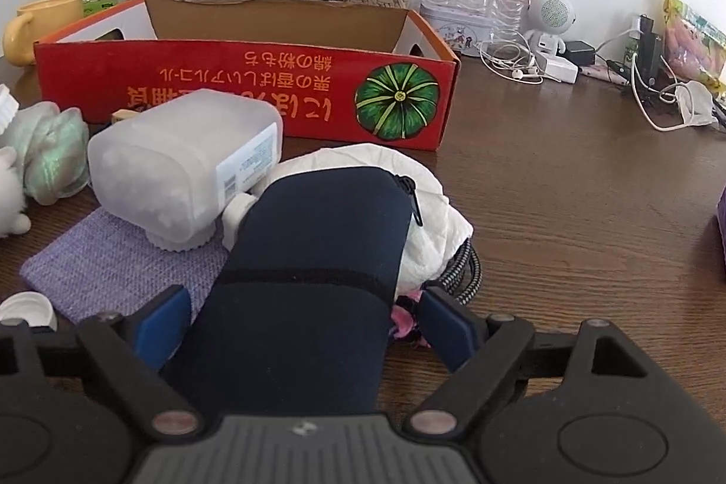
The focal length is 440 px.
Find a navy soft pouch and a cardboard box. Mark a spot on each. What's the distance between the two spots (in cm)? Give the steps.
Navy soft pouch: pixel (290, 332), depth ≈ 11.5 cm
Cardboard box: pixel (346, 71), depth ≈ 28.6 cm
Offset in the image plane ≈ 12.2 cm
Depth offset = 28.6 - 11.5 = 17.1 cm
Straight-line distance = sqrt(offset in the image plane^2 + depth offset^2) = sqrt(12.2^2 + 17.1^2) = 21.0 cm
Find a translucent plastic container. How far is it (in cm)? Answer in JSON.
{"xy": [165, 169], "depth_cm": 17.7}
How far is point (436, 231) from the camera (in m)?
0.186
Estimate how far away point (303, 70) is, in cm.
28.8
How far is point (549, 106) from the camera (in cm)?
44.1
